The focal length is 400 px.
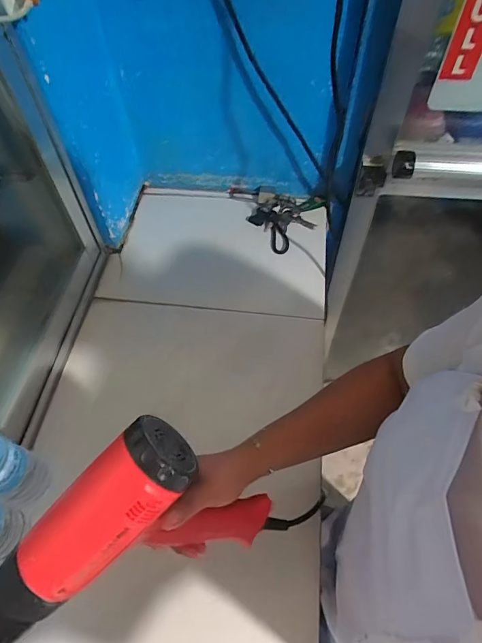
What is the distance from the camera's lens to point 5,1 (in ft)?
1.46

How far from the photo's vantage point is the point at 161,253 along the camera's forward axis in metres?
0.79

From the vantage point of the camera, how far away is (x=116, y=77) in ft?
2.26

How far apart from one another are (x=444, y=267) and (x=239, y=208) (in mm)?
1469

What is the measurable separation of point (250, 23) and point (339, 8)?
6.11 inches

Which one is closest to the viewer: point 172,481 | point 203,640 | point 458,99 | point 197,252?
point 172,481

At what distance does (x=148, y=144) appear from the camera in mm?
798

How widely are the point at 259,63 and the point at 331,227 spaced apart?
0.36 metres

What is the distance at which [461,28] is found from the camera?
522 millimetres

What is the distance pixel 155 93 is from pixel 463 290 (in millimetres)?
1827

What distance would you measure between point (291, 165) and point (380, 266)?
1.18 m

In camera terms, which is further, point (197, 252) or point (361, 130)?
point (197, 252)

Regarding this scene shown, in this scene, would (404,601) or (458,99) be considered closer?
(404,601)

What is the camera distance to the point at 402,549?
25.8 cm

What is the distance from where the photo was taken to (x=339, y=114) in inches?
26.44

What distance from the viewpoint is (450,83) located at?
591 mm

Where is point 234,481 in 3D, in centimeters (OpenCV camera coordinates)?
(-0.6, 16.0, 39.5)

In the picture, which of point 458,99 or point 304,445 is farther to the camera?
point 458,99

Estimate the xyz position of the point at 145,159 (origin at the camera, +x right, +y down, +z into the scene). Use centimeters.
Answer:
(-19.8, -33.4, 81.9)

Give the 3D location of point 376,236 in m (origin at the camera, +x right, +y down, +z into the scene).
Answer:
(0.587, -0.371, 1.720)

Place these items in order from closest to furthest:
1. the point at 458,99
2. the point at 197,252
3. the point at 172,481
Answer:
the point at 172,481, the point at 458,99, the point at 197,252

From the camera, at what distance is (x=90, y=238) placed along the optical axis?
0.69 meters

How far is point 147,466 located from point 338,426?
228mm
